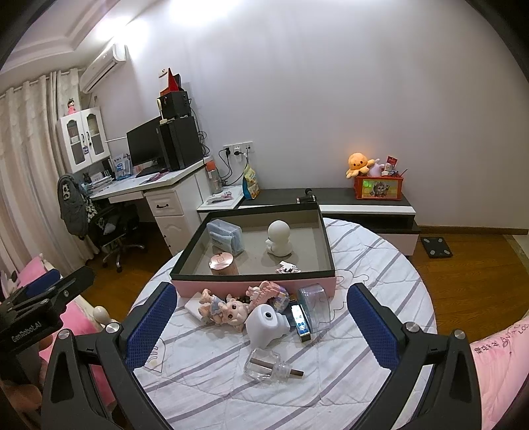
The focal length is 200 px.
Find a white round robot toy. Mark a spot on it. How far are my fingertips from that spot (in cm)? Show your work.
Where the fingertips would meet: pixel (262, 282), depth ≈ 12.9 cm
White round robot toy: pixel (278, 244), depth ≈ 39.3 cm
Ahead = object depth - fingertip depth = 39.3 - 12.9 = 26.4 cm
Right of the fingertips ≈ 3.3 cm
Down from the fingertips ≈ -0.3 cm
Total distance = sqrt(ahead^2 + right^2 + down^2) = sqrt(26.4^2 + 3.3^2 + (-0.3)^2) = 26.6 cm
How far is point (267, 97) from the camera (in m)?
1.219
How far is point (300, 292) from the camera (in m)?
0.272
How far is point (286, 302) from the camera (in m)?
0.283
